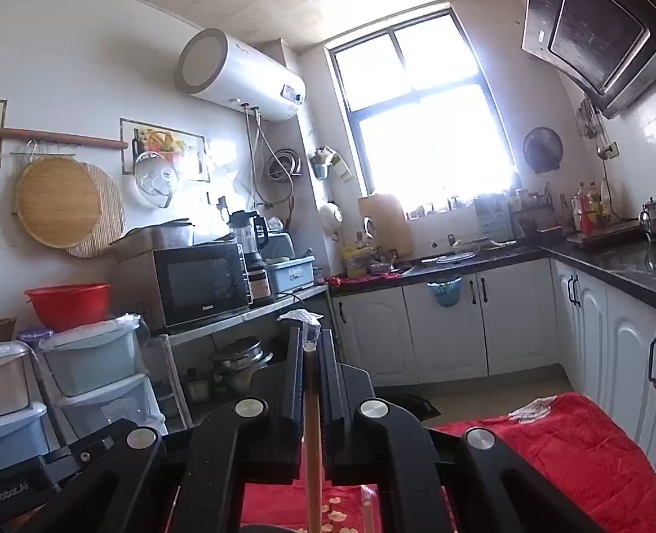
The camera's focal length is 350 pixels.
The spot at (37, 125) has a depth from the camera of 0.91 metres.
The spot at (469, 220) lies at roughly 2.16 metres from the camera.
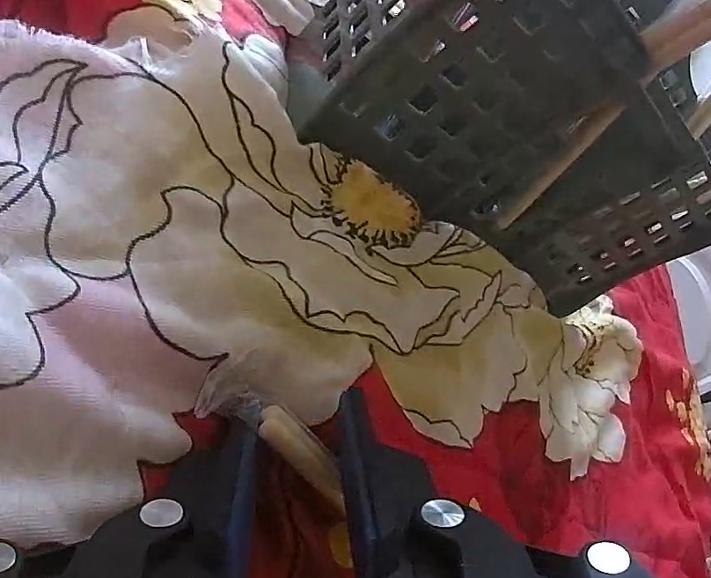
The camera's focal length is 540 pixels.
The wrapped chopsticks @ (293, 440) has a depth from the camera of 0.11 metres.
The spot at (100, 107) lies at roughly 0.11 metres from the camera.
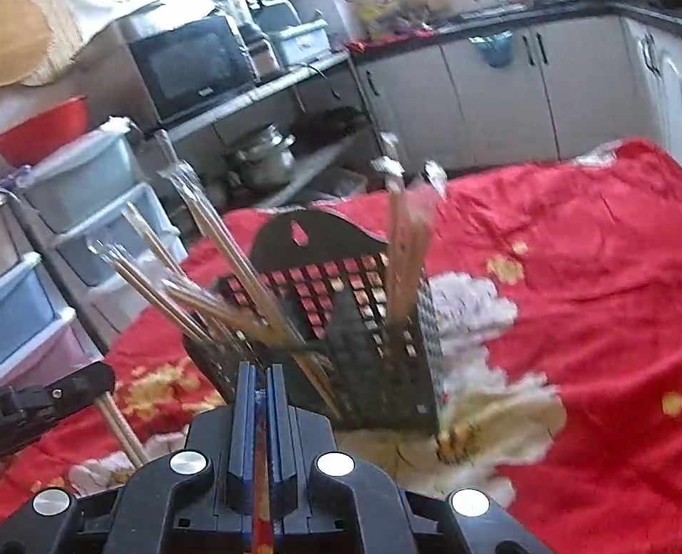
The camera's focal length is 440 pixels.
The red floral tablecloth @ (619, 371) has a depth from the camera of 0.27 metres.
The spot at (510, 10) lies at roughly 1.55 metres from the camera.
